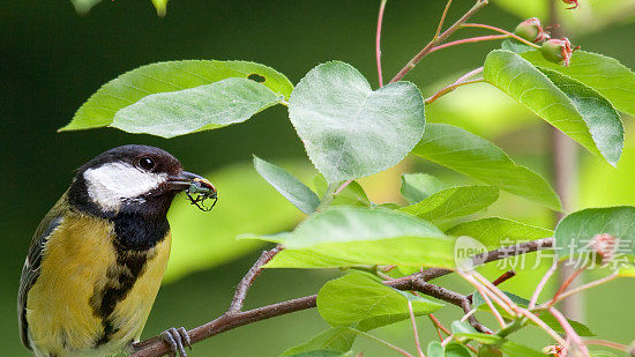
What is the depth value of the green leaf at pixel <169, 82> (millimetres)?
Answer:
Estimated at 450 mm.
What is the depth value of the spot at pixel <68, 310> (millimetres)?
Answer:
Estimated at 671 mm.
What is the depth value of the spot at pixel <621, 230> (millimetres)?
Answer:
Estimated at 396 mm.
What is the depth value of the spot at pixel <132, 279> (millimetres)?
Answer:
Estimated at 668 mm.
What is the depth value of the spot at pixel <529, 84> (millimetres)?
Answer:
Estimated at 421 mm.
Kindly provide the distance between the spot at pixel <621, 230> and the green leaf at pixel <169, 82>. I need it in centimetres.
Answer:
My estimate is 13.4 cm.
